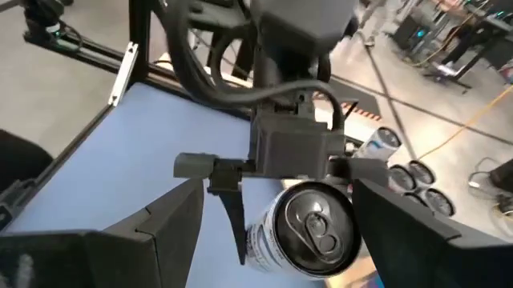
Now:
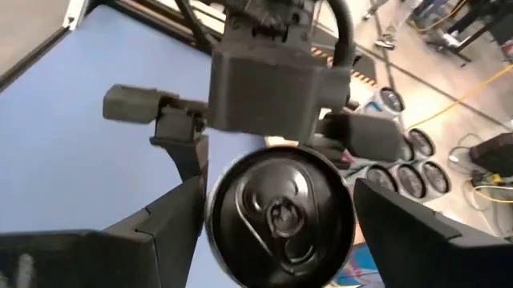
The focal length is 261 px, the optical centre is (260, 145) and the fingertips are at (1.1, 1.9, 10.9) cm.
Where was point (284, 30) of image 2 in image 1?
[296, 106]
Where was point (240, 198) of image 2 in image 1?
[288, 215]
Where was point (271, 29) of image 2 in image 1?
[287, 106]
